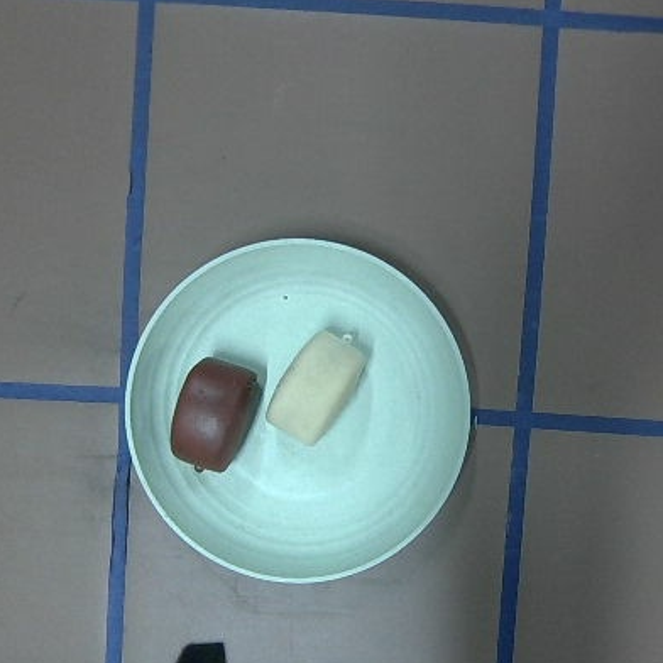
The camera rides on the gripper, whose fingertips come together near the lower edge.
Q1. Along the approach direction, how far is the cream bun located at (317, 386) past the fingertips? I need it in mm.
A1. 290

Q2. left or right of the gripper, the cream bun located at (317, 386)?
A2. left

